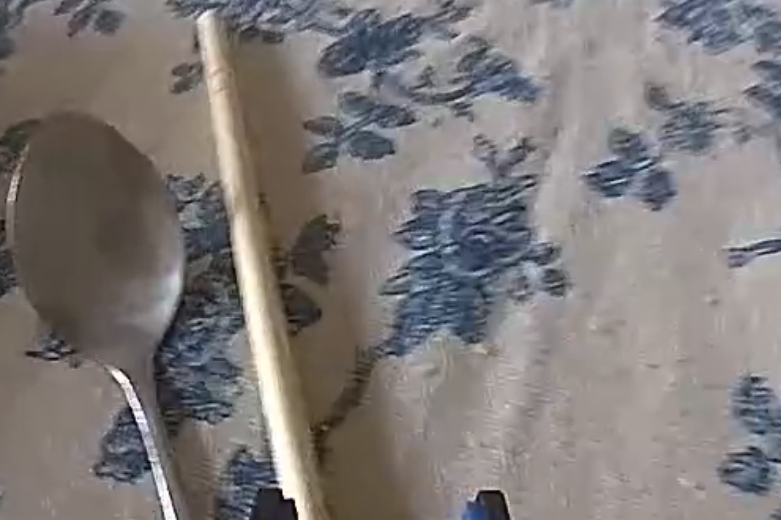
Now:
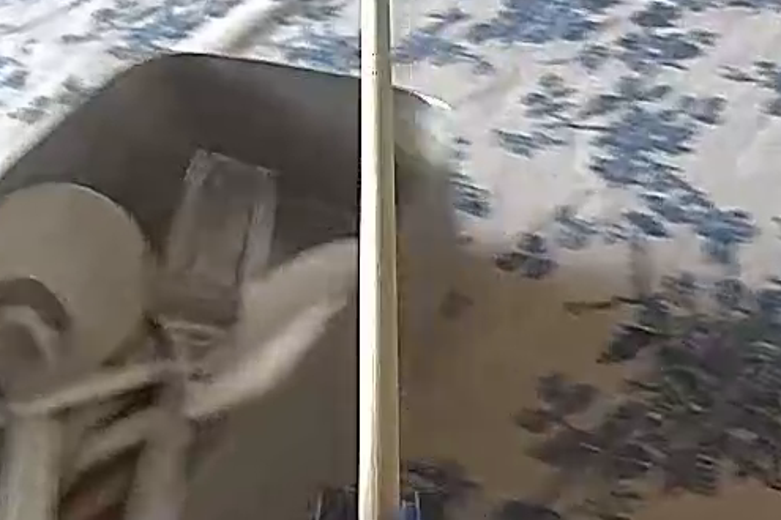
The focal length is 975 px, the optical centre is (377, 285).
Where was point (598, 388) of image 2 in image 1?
out of view
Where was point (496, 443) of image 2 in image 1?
out of view
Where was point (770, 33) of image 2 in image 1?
out of view
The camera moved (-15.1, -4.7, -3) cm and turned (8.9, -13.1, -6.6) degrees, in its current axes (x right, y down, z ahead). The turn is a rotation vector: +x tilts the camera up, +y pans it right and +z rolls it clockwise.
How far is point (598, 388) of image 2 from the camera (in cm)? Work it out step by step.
Match in image 1: out of view, so can't triangulate
Depth by eye ≈ 25.3 cm
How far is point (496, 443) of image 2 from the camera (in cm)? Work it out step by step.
Match in image 1: out of view, so can't triangulate
Depth by eye ≈ 24.5 cm
